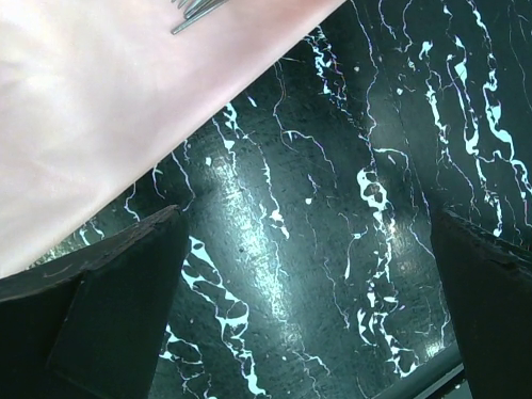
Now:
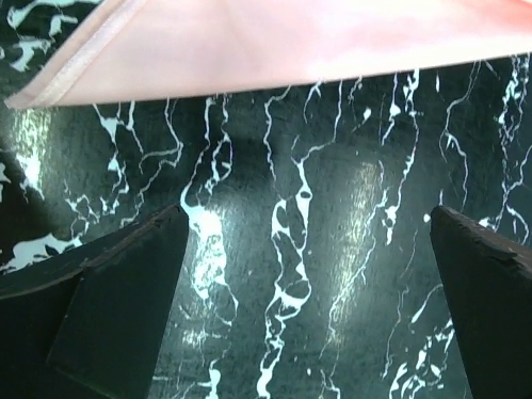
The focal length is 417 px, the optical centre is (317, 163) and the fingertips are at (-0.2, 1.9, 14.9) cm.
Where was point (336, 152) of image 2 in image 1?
[202, 203]
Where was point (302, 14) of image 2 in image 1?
[105, 132]
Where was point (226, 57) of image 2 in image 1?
[68, 200]
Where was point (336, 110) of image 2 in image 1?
[182, 175]
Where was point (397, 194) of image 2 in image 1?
[271, 200]
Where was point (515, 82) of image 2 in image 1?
[320, 55]
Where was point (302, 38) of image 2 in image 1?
[117, 148]
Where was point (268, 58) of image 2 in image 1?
[100, 179]
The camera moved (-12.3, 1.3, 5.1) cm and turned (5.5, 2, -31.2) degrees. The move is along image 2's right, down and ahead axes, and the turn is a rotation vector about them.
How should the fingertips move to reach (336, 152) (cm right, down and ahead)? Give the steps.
In image 1: (202, 203)
Lens distortion: small
Corrected for the turn = (202, 203) rotated by (-5.5, -2, 31.2) degrees = (171, 172)
Shift in x = 171 - 336 = -165 px
Pixels from centre = 171 - 317 = -146 px
Depth = (focal length · move right - pixels from centre · move ahead) / shift = (417 · (-12.3) - (-146) · 5.1) / (-165) = (-5129.1 - (-744.6)) / (-165) = -4384.5 / (-165) = 26.6 cm
Right of the camera = (x - centre x) · depth / focal length = (336 - 317) · 26.6 / 417 = 1.2 cm
Down from the camera = (y - centre y) · depth / focal length = (152 - 163) · 26.6 / 417 = -0.7 cm
Offset = (right, down, depth) - fingertips = (1.2, -0.7, 26.6) - (-0.2, 1.9, 14.9) = (1.4, -2.6, 11.7) cm
Would closing now pinch that exact spot? no
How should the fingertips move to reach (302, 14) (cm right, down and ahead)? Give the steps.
In image 1: (105, 132)
Lens distortion: small
Corrected for the turn = (105, 132) rotated by (-5.5, -2, 31.2) degrees = (127, 61)
Shift in x = 127 - 302 = -175 px
Pixels from centre = 127 - 317 = -190 px
Depth = (focal length · move right - pixels from centre · move ahead) / shift = (417 · (-12.3) - (-190) · 5.1) / (-175) = (-5129.1 - (-969)) / (-175) = -4160.1 / (-175) = 23.8 cm
Right of the camera = (x - centre x) · depth / focal length = (302 - 317) · 23.8 / 417 = -0.9 cm
Down from the camera = (y - centre y) · depth / focal length = (14 - 163) · 23.8 / 417 = -8.5 cm
Offset = (right, down, depth) - fingertips = (-0.9, -8.5, 23.8) - (-0.2, 1.9, 14.9) = (-0.7, -10.4, 8.9) cm
Would closing now pinch that exact spot? no
